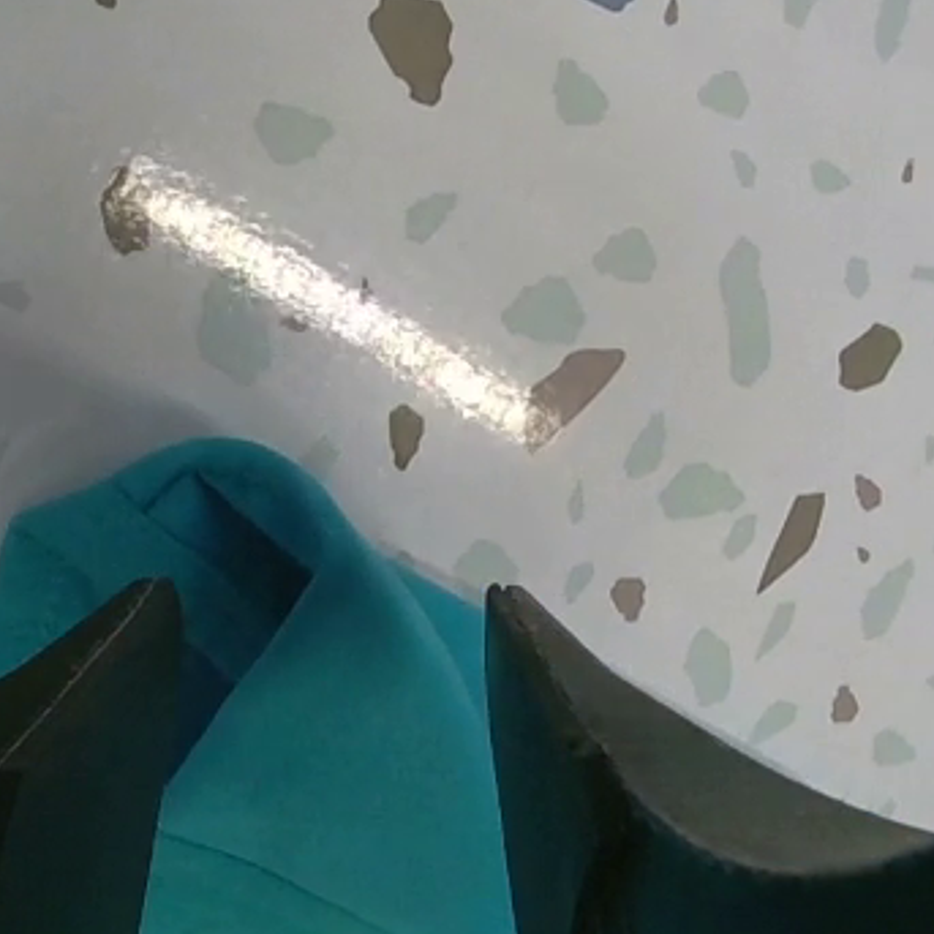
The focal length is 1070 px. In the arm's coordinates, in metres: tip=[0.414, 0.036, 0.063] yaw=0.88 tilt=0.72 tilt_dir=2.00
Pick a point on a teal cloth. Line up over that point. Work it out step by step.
Teal cloth: pixel (330, 929)
Where the gripper would land: (264, 533)
Error right in the picture ≈ 0.013 m
Error up in the picture ≈ -0.084 m
Picture right, in the arm's axes = (cos(yaw), sin(yaw)) = (cos(0.88), sin(0.88)) = (0.637, 0.771)
Picture up, in the arm's axes = (-sin(yaw), cos(yaw)) = (-0.771, 0.637)
Move = error right × picture right + error up × picture up = 0.013 × (0.637, 0.771) + (-0.084) × (-0.771, 0.637) = (0.073, -0.043) m
New position = tip + move = (0.414, 0.036) + (0.073, -0.043) = (0.487, -0.007) m
Distance to move = √(0.073² + (-0.043)²) = 0.085 m
Already lined up (within 0.02 m)? 0.085 ≥ 0.02, so no
